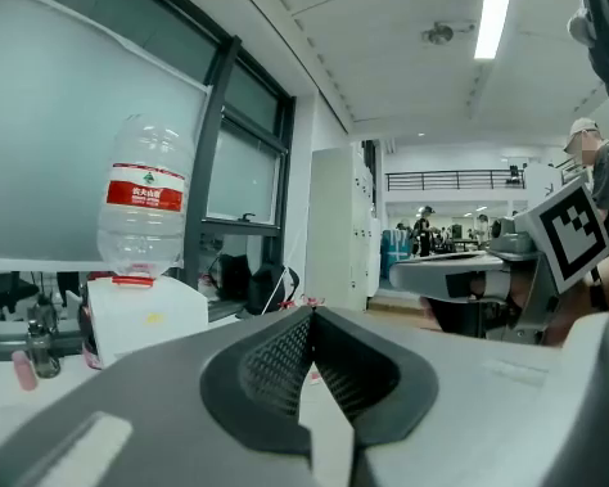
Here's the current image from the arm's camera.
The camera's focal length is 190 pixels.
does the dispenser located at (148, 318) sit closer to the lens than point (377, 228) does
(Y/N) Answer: Y
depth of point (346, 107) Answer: 7.4 ft or so.
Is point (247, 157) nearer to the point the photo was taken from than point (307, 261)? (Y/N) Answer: Y
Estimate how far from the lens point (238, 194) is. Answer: It's roughly 4.7 ft from the lens.
